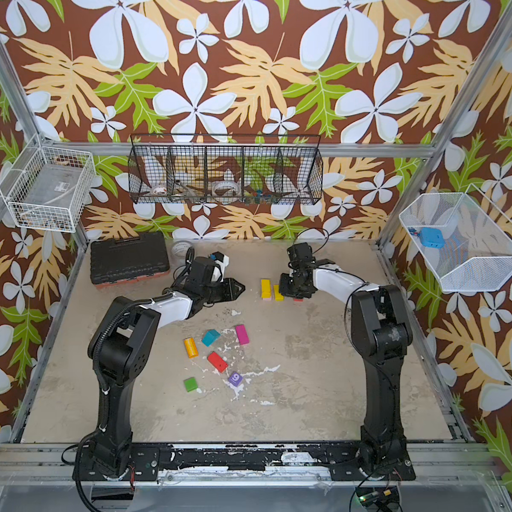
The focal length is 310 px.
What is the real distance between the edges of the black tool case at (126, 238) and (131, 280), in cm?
18.0
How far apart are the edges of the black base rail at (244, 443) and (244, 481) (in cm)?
7.8
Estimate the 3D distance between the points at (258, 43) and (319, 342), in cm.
82.4
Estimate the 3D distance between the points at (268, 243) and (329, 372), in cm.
53.4
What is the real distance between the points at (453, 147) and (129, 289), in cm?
109.0
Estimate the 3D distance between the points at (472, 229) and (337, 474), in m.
0.708
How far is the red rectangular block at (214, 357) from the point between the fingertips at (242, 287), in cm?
23.0
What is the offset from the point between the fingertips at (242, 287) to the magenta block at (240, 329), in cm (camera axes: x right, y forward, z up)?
-0.8, 0.1, -13.2
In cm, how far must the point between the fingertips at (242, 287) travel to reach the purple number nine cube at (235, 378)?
27.2
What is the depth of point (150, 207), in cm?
114.7
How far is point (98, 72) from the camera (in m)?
0.798
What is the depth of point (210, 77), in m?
0.808
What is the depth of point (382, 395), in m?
0.621
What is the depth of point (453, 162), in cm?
90.6
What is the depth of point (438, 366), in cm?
96.6
